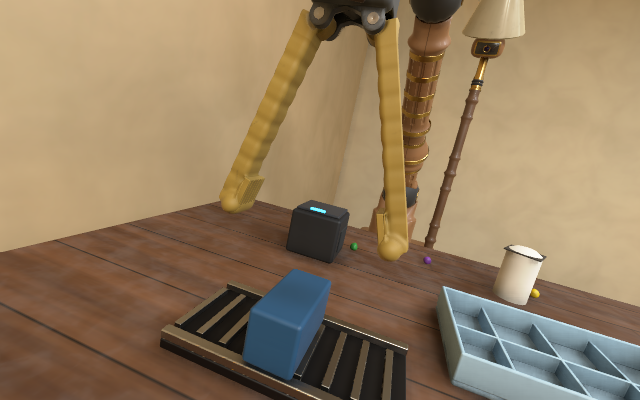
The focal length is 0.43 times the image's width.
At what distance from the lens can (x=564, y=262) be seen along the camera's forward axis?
10.164 ft

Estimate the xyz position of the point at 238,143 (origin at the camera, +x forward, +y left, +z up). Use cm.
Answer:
(131.0, 37.4, 25.9)

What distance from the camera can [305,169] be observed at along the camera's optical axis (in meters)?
2.312

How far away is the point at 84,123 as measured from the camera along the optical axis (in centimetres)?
67.7

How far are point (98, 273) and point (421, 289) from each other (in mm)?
510

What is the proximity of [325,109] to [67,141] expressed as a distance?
1.976 metres

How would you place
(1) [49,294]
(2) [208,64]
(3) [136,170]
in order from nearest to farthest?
1. (1) [49,294]
2. (3) [136,170]
3. (2) [208,64]

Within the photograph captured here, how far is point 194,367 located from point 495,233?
366.0 centimetres

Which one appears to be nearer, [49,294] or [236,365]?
[236,365]

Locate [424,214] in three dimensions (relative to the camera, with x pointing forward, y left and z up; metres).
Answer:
(3.438, -1.257, -0.174)

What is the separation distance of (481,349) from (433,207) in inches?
127.20

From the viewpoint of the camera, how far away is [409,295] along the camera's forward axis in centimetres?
49.8

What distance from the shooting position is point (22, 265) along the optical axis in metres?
0.364

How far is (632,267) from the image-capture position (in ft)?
9.626

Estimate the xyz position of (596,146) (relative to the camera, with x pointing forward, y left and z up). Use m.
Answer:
(2.877, -2.783, 0.538)

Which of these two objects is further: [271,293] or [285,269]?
[285,269]

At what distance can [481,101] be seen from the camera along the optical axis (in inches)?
122.23

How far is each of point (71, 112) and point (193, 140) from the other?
40.1cm

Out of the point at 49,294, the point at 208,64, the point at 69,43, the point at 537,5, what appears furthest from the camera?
the point at 537,5

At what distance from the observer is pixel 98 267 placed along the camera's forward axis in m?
0.393

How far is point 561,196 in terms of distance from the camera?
3.021 meters

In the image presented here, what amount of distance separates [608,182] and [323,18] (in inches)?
155.25

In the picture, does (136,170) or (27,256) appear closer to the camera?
(27,256)
